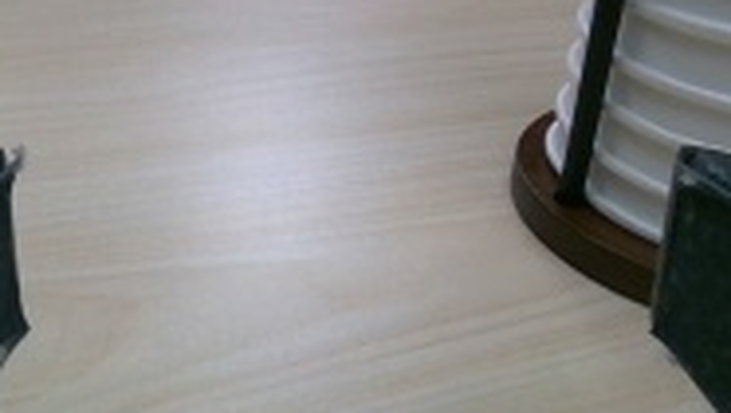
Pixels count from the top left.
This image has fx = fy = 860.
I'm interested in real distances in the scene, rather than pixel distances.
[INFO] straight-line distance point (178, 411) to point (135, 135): 122 mm
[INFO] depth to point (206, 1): 384 mm
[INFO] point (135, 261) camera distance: 217 mm
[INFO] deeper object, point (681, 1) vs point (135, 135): point (135, 135)
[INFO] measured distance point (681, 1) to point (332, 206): 105 mm
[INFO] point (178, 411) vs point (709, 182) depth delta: 83 mm
